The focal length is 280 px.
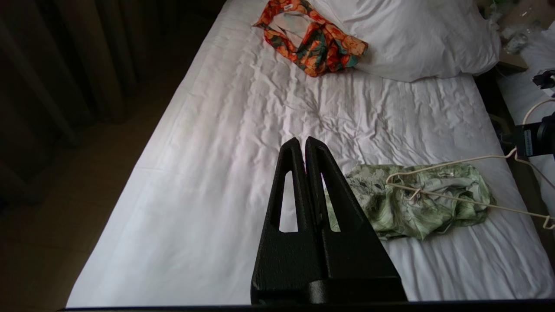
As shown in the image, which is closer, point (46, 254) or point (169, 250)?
point (169, 250)

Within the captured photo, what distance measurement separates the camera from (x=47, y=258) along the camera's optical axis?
104.8 centimetres

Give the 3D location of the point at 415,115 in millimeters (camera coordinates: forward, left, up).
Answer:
(1028, -514, 165)

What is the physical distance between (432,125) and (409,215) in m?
0.442

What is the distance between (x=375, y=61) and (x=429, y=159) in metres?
0.431

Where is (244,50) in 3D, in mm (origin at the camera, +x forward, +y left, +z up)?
(1034, 121, 404)

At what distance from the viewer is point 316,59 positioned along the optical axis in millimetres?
1007

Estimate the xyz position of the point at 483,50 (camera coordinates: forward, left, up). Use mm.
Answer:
(1139, -854, 450)

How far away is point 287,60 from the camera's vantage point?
1.063 m

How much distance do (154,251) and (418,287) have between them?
0.610 metres

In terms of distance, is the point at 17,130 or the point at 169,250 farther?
the point at 17,130

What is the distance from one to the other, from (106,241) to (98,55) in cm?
74.1

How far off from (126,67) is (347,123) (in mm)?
1077

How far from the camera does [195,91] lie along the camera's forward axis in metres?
0.871

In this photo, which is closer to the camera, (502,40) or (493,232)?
(493,232)

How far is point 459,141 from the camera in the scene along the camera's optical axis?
981 mm

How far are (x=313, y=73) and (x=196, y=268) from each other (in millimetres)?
767

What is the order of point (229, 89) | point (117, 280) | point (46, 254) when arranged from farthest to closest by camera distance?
point (46, 254)
point (229, 89)
point (117, 280)

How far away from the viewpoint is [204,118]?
2.673 feet

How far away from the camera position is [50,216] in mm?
1135

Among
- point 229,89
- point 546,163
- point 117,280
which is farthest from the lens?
point 546,163

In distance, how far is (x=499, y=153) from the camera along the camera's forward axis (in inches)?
39.47

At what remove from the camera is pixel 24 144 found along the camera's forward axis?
42.95 inches
